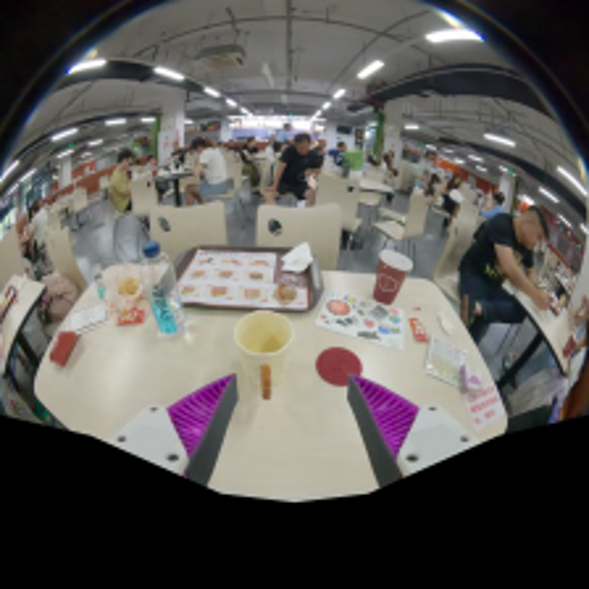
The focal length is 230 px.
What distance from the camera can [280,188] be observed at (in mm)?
2565

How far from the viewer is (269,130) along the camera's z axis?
20.343 ft

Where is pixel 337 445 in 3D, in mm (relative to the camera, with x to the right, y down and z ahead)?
(65, 236, 294)

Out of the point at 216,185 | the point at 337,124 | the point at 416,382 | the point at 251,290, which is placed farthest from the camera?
the point at 337,124

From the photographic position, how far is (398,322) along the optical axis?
1.751 ft

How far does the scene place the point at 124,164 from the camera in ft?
5.950

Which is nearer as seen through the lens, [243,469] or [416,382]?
[243,469]

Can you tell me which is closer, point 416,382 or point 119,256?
point 416,382

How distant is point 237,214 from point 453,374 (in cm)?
380.9

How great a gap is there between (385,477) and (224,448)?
0.303 meters

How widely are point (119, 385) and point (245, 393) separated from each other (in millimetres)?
259

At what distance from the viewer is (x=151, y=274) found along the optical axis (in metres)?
0.334

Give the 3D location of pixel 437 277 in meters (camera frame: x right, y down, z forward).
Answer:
(0.953, -0.107, 1.330)

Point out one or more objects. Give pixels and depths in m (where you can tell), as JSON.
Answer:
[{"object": "lid", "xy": [337, 366], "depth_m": 0.421}, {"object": "round pale table", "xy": [277, 435], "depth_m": 0.305}, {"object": "red cup", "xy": [390, 280], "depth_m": 0.533}, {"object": "printed sheet", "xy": [240, 277], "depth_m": 0.614}, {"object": "snack cup", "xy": [127, 290], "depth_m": 0.484}, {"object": "seated person", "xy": [500, 264]}]

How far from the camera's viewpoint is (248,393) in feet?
1.185

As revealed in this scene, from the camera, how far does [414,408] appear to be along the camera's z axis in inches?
3.68

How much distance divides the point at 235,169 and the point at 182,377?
10.078ft

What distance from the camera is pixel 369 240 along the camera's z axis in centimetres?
300.0
